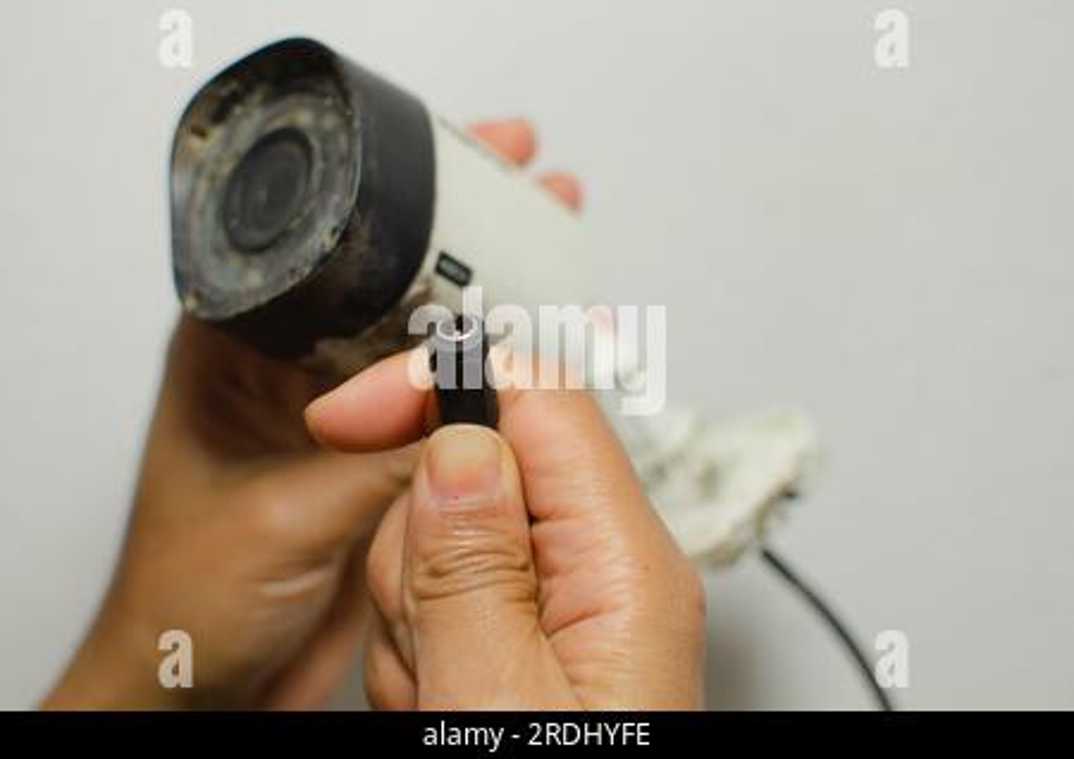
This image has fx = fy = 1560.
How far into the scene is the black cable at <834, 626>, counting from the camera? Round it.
around 16 inches
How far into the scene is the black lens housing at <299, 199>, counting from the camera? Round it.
around 12 inches
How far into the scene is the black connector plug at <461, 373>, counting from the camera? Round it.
around 11 inches
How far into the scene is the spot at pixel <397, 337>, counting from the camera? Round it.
around 13 inches
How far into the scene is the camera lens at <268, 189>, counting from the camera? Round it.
around 12 inches
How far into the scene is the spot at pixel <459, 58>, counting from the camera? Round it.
around 17 inches
